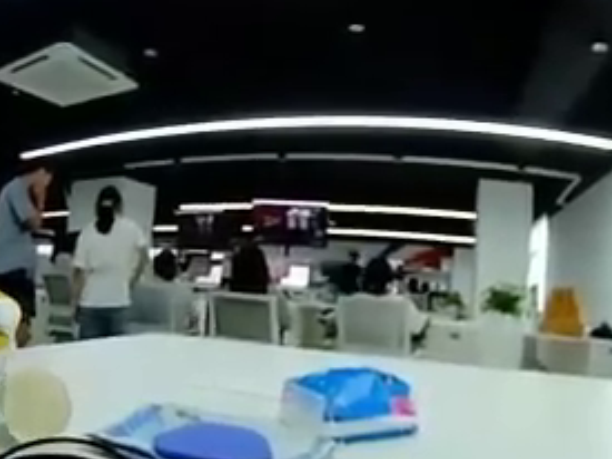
Q1. Ranking the spot at column 228, row 143 and the spot at column 501, row 304 by distance from the camera, which comes out farther? Reply in plain English.
A1. The spot at column 228, row 143.

Q2. The spot at column 406, row 246 is how far from the camera? Reply in plain English.
A2. It's 16.5 feet away.

Q3. distance from camera to the spot at column 383, row 212? Reply in plain English.
A3. Roughly 16.8 feet.

Q4. what is distance of the spot at column 132, row 424 to the camera
Reply in plain English.
A4. It's about 1.4 feet away.

Q5. How far back from the lens is the spot at column 410, row 110? Reply in plain English.
A5. 14.0 feet.

Q6. Find the distance between the spot at column 501, row 304 and the spot at column 228, row 143. Reply in plain English.
A6. Roughly 10.6 feet in a straight line.

Q7. What depth would a depth sensor at the camera report for the spot at column 134, row 177? Reply in plain English.
A7. 17.3 feet from the camera.

Q8. Estimate the true distance between the spot at column 132, row 424 and the spot at column 383, row 212. Reply in plain English.
A8. Best guess: 15.9 feet.

